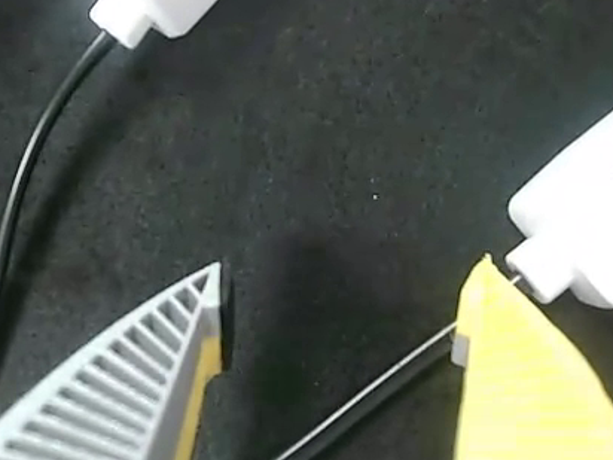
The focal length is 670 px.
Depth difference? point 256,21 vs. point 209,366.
1.3 inches
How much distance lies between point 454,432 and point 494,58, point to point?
3.1 inches
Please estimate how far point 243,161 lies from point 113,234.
1.3 inches
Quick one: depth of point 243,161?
5.8 inches
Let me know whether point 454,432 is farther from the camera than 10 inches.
no
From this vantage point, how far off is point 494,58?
5.8 inches
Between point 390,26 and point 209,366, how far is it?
3.3 inches
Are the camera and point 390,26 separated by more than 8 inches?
no
